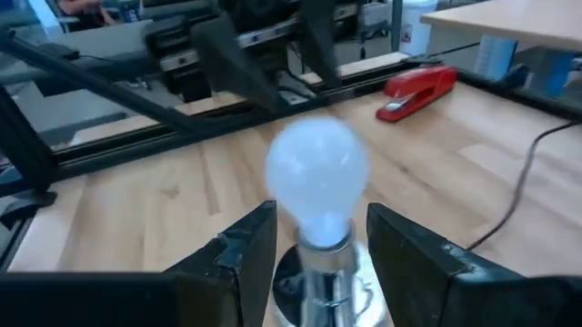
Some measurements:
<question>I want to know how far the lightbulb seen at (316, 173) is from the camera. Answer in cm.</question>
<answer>11 centimeters</answer>
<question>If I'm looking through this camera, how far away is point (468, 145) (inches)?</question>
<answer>16 inches</answer>
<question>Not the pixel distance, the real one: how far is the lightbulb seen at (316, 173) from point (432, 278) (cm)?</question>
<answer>6 centimeters</answer>
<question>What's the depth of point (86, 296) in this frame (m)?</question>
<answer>0.03 meters</answer>
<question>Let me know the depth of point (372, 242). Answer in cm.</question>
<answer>10 centimeters</answer>
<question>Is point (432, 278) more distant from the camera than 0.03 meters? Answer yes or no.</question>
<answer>yes</answer>
